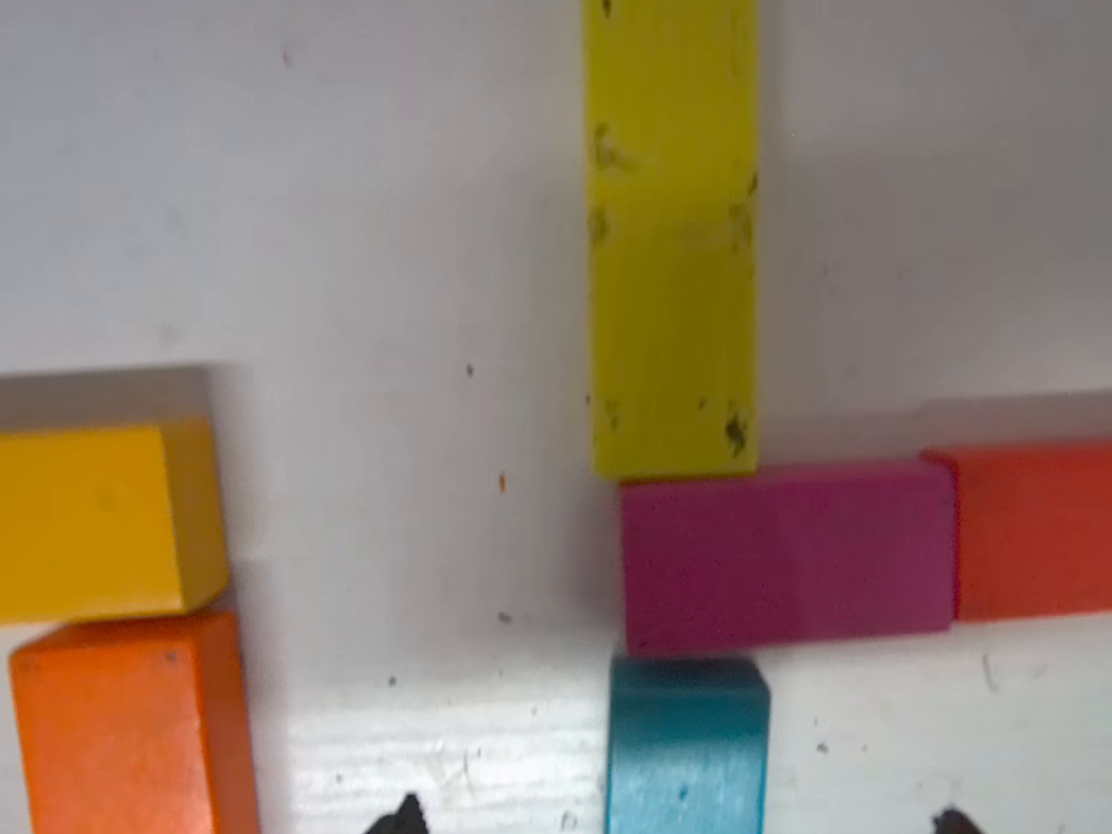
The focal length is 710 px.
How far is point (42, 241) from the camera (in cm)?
11.6
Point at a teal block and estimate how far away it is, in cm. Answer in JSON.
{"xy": [685, 805], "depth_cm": 12.7}
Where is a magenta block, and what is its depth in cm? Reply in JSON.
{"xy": [812, 549], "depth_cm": 12.5}
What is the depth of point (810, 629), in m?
0.126
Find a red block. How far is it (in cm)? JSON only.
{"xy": [1094, 527], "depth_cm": 12.9}
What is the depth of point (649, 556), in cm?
12.0
